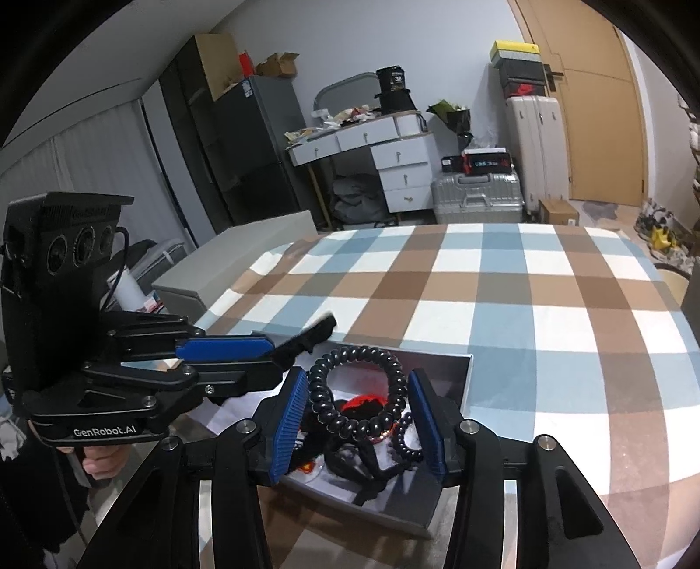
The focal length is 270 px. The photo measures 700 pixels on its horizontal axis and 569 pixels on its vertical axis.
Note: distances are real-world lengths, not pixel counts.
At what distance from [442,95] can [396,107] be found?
1.517 ft

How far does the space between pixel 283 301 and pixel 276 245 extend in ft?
0.75

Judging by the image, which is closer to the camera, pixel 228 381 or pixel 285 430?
pixel 285 430

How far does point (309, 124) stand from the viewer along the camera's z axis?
1.89 metres

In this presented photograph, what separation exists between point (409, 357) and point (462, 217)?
128.0 cm

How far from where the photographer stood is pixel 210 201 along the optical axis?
2.34 metres

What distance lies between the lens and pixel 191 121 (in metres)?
1.76

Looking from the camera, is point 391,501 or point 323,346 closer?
point 391,501

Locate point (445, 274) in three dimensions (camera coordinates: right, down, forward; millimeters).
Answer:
(110, -38, 327)

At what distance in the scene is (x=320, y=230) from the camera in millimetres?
2098

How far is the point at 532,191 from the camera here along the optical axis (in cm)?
115.0

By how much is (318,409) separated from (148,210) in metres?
3.52

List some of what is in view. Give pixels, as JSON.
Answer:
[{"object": "box", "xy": [466, 377]}, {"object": "coil bracelet", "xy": [357, 394]}]

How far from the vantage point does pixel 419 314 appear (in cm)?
28.0

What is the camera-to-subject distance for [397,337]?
0.852 ft

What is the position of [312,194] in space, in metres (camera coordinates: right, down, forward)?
(-0.362, -0.864, 1.990)

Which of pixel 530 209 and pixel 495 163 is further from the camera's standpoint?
pixel 530 209

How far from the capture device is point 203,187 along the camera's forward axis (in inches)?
88.33
